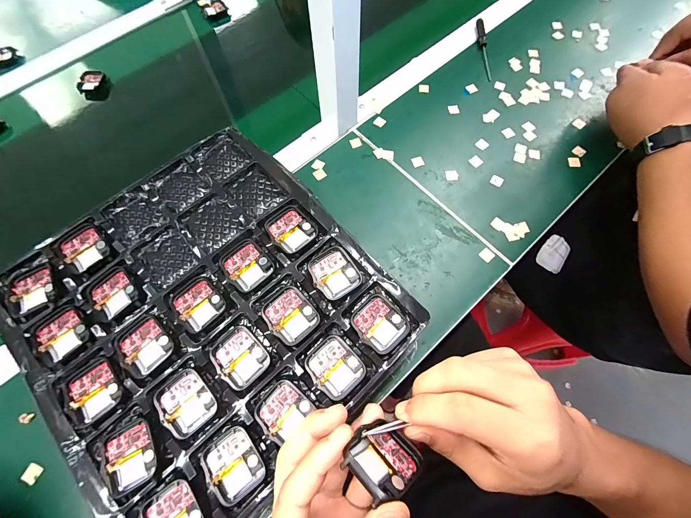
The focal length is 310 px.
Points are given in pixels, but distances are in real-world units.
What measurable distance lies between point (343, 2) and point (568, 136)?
1.255 ft

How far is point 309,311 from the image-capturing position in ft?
0.840

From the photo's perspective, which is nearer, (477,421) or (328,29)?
(477,421)

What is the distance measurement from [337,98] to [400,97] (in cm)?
14.5

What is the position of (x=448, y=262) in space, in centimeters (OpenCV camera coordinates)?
(13.2, 0.5, 39.1)

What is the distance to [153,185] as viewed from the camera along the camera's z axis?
0.306m

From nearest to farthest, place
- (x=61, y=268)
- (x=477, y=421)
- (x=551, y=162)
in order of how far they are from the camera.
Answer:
(x=477, y=421) < (x=61, y=268) < (x=551, y=162)

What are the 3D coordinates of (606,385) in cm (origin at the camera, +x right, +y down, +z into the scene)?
(98.3, 47.7, 115.2)

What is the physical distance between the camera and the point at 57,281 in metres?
0.266

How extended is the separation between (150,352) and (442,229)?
13.71 inches

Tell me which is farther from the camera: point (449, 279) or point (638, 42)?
point (638, 42)

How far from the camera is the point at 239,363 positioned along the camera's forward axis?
0.802 feet

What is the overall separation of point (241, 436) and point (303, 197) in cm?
20.4

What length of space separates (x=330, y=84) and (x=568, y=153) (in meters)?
0.362

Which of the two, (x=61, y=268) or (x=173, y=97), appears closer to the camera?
(x=61, y=268)

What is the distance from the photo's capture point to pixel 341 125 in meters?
0.450

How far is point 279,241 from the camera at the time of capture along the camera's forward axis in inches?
10.83

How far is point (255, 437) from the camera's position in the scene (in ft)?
0.741

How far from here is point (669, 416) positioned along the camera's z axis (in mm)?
1069

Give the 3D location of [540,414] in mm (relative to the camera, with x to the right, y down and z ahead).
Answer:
(108, 86, 169)

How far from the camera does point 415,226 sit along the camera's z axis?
16.07 inches

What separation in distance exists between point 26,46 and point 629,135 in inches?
45.74

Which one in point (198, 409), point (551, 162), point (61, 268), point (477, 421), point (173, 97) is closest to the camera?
point (477, 421)
